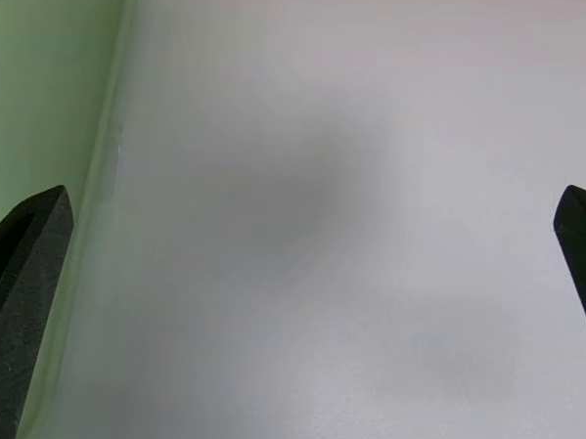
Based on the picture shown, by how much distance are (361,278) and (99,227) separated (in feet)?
0.339

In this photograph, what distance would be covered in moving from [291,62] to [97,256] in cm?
10.8

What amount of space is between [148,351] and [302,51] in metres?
0.133

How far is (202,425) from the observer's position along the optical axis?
0.775 ft

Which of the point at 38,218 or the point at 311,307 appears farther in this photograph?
the point at 311,307

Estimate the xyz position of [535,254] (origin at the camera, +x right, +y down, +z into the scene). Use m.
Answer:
(0.094, 0.014, 0.253)

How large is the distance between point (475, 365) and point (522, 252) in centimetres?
4.8

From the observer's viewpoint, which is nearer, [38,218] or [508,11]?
[38,218]

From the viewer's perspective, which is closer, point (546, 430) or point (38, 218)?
point (38, 218)

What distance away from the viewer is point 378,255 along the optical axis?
0.816 ft

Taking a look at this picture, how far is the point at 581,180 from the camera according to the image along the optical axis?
0.848 ft

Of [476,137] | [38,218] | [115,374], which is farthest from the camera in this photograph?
[476,137]

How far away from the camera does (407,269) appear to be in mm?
249

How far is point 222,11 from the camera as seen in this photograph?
0.256 m

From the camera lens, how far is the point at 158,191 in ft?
0.805

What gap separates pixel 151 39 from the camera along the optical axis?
0.253 metres

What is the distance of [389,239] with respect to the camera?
25.0 cm

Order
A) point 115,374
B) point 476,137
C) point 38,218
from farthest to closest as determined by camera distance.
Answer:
point 476,137 > point 115,374 > point 38,218

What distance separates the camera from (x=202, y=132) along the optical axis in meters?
0.250

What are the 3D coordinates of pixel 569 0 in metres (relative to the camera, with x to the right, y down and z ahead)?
(0.113, -0.090, 0.268)

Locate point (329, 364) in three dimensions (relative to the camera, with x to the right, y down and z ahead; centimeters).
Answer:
(1.3, 5.5, 24.2)

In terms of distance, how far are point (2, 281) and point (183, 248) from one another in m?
0.156

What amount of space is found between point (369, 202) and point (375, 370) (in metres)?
0.064
